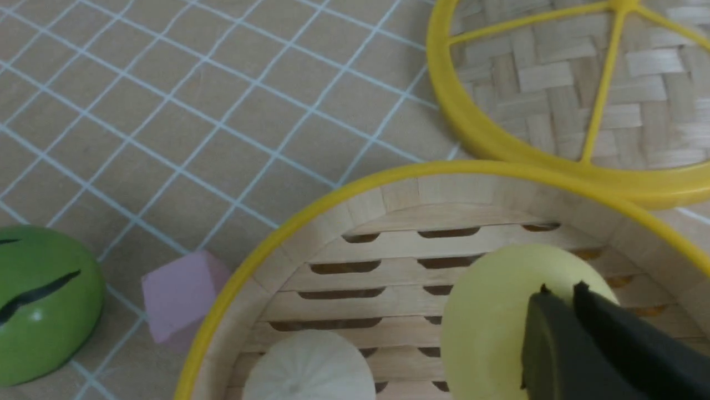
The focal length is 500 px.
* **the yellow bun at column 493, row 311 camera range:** 11.7 centimeters
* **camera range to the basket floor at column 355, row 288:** 24.4 centimeters
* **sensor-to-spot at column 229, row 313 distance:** 21.1 centimeters
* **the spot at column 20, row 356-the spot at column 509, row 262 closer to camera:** the spot at column 509, row 262
